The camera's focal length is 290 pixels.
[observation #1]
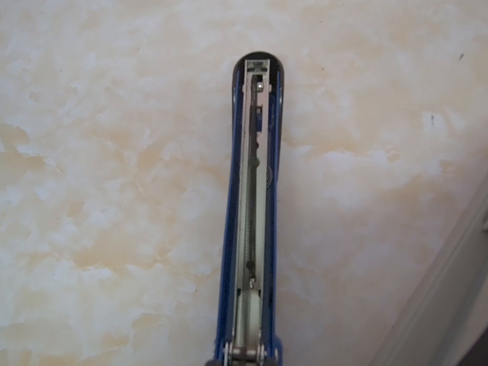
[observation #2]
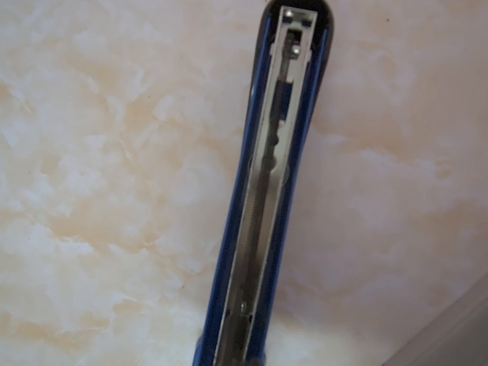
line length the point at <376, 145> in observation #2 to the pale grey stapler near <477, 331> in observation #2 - 8.7 cm.
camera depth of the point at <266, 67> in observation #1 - 15.9 cm.
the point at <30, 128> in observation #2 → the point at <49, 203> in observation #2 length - 3.7 cm.
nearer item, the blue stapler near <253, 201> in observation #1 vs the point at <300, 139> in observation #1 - The blue stapler near <253, 201> in observation #1.
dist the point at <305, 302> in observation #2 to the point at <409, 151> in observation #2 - 7.9 cm.
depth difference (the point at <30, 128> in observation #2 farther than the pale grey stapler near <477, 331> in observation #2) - 2.4 cm.
